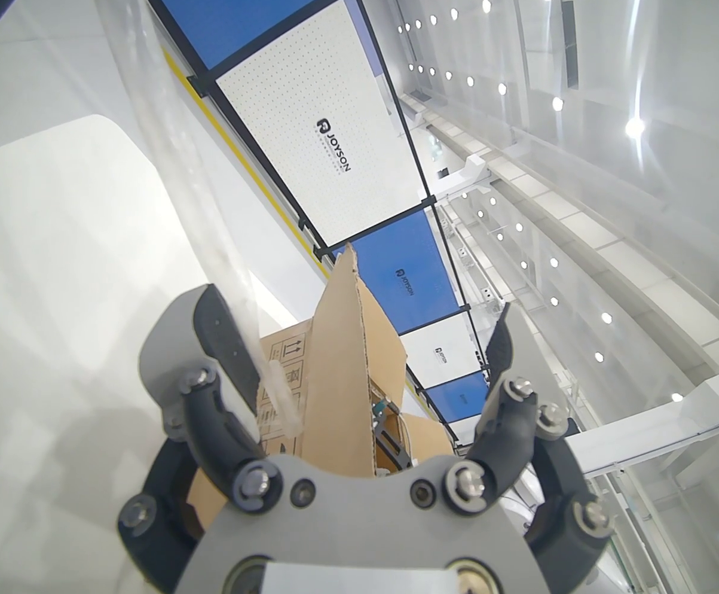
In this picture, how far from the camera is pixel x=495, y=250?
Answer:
Approximately 974.7 cm.
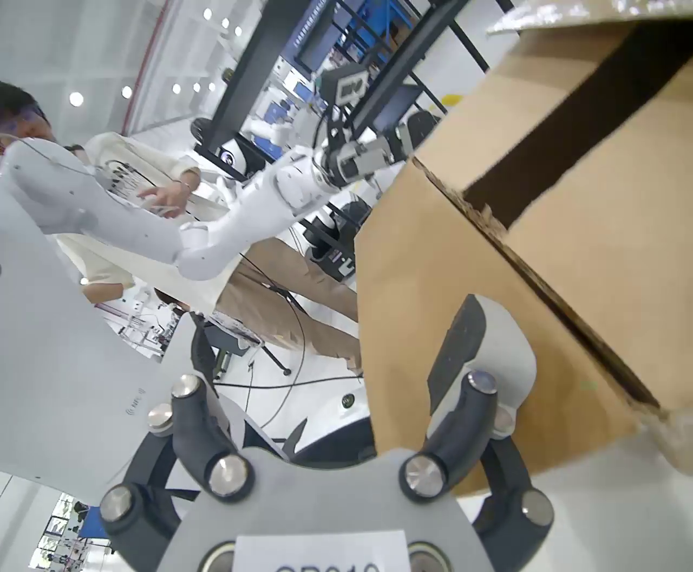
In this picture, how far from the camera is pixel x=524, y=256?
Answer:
Approximately 12.7 cm.
